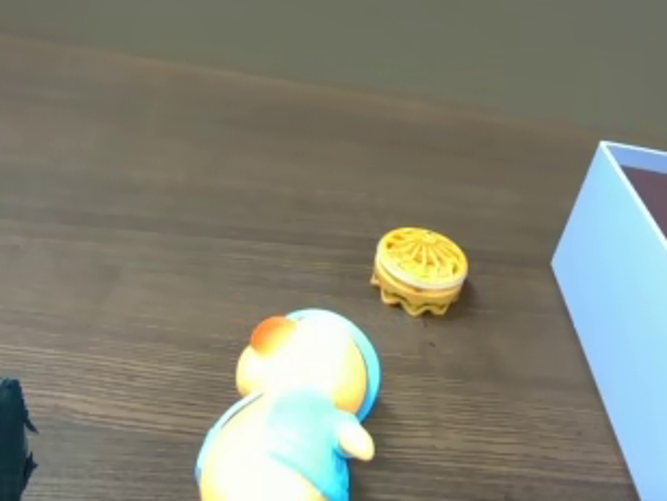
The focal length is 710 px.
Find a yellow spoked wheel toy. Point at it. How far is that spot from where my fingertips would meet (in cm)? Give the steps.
Where the fingertips would meet: at (359, 413), depth ~ 9.5 cm
Yellow spoked wheel toy: at (421, 261), depth ~ 38.5 cm
Ahead = object depth - fingertip depth = 38.5 - 9.5 = 29.0 cm
Right of the fingertips ~ 3.1 cm
Down from the fingertips ~ 1.9 cm
Distance = sqrt(ahead**2 + right**2 + down**2) = sqrt(29.0**2 + 3.1**2 + 1.9**2) = 29.2 cm
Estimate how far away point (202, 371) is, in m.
0.319
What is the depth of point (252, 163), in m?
0.486
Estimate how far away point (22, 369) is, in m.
0.300
